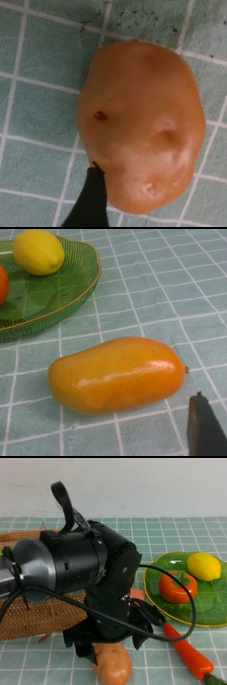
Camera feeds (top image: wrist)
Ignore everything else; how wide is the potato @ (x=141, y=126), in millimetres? 63
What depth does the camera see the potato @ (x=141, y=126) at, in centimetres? 13.0
